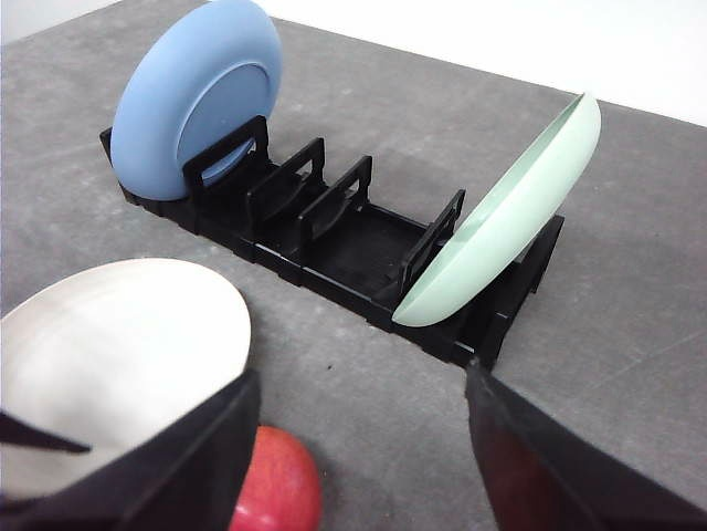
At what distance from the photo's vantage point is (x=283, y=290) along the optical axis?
43.6cm

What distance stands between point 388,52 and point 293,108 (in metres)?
0.215

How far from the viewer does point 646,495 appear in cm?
7.2

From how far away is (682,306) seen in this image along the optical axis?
42.7cm

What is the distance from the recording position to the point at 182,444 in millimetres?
87

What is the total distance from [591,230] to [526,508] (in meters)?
0.453

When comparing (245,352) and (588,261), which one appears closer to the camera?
(245,352)

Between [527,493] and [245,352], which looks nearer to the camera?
[527,493]

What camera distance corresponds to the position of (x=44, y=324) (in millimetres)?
396

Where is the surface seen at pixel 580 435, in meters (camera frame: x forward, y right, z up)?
(0.347, 0.150, -0.118)

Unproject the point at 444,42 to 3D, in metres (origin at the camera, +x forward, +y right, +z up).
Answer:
(0.742, 0.121, 0.327)

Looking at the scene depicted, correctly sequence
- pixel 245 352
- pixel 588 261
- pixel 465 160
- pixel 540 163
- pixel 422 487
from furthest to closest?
pixel 465 160, pixel 588 261, pixel 245 352, pixel 422 487, pixel 540 163

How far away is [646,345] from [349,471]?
25.5 cm

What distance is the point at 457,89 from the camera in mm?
689

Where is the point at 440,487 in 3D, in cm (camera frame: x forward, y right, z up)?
(32.2, 4.9, -14.3)

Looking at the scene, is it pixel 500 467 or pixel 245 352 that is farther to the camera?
pixel 245 352

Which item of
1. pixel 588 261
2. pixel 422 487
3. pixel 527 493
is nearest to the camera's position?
pixel 527 493

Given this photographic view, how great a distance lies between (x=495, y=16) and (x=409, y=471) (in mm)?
611

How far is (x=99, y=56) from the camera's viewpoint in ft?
2.437

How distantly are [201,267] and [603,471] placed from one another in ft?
1.249

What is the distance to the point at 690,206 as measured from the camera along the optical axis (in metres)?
0.519

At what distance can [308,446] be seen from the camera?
34.0 centimetres

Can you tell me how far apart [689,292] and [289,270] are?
0.349m
